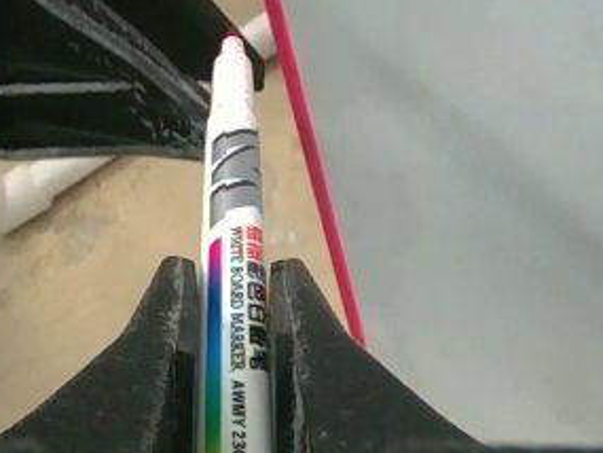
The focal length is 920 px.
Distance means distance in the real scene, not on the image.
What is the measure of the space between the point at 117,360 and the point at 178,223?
1.425 ft

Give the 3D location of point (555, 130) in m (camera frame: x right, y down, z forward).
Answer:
(0.071, -0.027, 0.262)

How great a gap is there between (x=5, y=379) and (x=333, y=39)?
352 mm

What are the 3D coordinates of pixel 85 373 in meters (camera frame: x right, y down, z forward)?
(-0.027, 0.018, 0.113)

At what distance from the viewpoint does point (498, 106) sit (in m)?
0.267

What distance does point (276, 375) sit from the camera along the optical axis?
121 mm

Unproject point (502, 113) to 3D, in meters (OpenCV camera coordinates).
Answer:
(0.058, -0.033, 0.268)

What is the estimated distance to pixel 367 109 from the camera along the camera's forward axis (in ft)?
0.952

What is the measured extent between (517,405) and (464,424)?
30mm

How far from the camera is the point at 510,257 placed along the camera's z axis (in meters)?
0.300

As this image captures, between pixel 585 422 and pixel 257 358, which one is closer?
pixel 257 358

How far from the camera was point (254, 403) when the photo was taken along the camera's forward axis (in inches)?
4.43

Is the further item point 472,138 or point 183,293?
point 472,138

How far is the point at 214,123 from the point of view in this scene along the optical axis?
171 mm

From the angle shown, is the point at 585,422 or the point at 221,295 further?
the point at 585,422

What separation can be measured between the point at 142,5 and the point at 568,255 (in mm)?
152

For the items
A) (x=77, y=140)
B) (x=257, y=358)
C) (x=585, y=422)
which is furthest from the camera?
(x=585, y=422)

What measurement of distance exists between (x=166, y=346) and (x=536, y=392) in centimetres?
24.3

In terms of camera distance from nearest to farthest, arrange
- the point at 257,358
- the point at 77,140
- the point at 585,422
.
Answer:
1. the point at 257,358
2. the point at 77,140
3. the point at 585,422

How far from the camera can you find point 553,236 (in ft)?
0.939

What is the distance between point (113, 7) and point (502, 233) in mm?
142

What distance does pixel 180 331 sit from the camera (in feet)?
0.420

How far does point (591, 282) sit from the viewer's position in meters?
0.290
